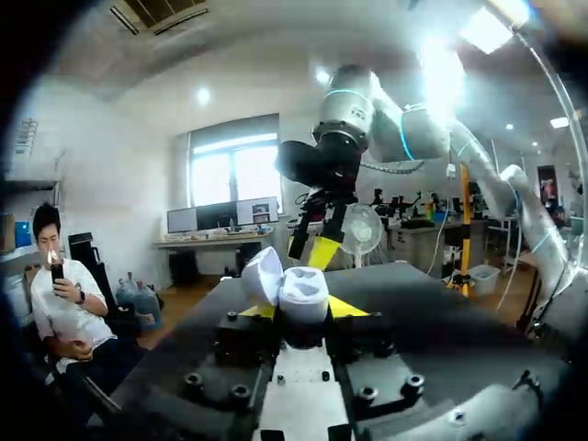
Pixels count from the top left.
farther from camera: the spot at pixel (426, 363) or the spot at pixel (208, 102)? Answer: The spot at pixel (208, 102)
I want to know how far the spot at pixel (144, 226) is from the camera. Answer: 202 centimeters
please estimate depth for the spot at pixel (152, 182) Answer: 220 centimeters
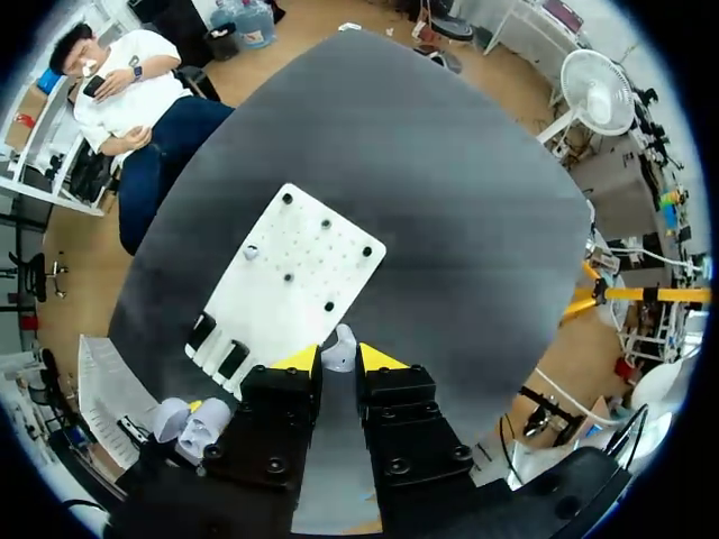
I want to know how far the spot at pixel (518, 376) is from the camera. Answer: 28 centimeters
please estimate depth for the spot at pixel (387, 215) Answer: 30 centimeters
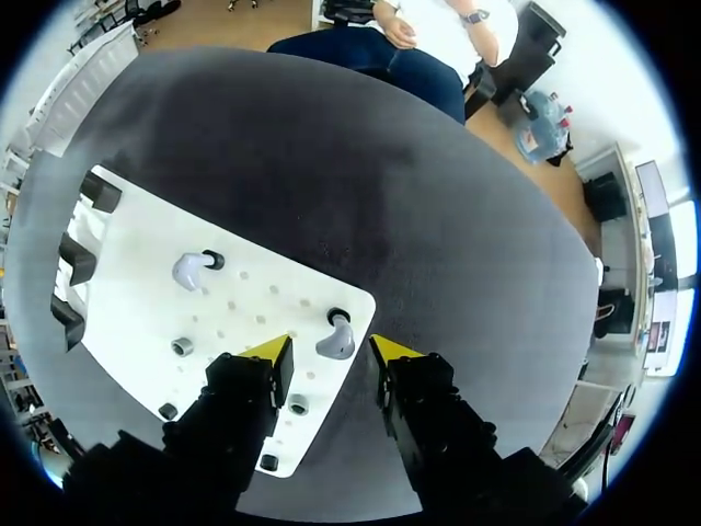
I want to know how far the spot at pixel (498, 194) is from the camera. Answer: 17 centimeters
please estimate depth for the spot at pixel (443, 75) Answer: 46 centimeters
